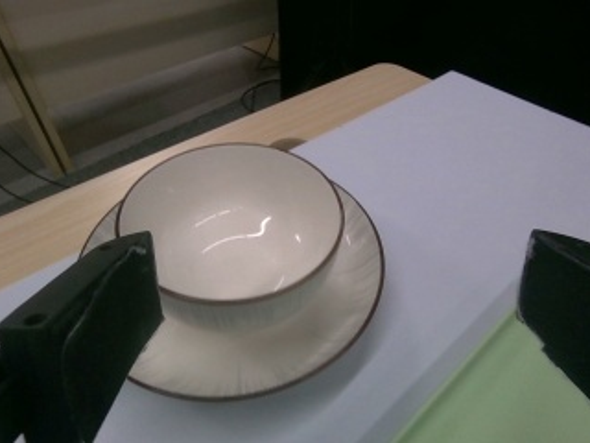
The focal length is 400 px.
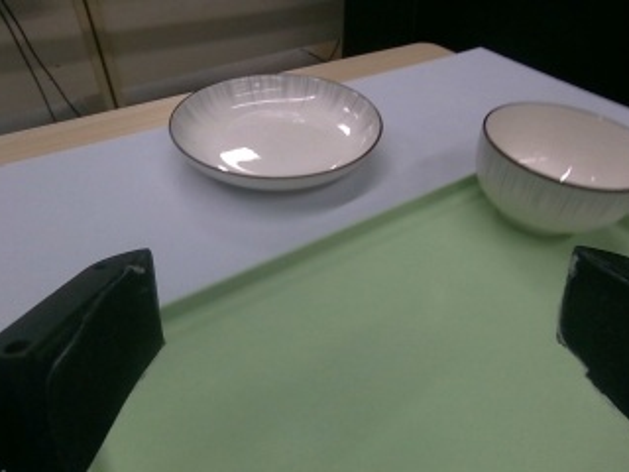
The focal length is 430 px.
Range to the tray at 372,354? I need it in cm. about 23.4 centimetres
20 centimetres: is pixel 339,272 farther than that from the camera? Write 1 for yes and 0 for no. 1
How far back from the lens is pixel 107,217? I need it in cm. about 31.3 centimetres
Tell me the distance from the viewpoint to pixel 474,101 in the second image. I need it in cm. about 47.4 centimetres
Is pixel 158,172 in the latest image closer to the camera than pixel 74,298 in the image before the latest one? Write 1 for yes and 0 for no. 0
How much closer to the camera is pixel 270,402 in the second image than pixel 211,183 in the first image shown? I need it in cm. 3.5 centimetres
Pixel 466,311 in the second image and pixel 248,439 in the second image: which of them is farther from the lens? pixel 466,311 in the second image
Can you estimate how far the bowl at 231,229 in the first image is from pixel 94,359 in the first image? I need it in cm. about 20.3 centimetres
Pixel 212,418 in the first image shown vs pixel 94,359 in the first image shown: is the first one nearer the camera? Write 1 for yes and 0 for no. 0
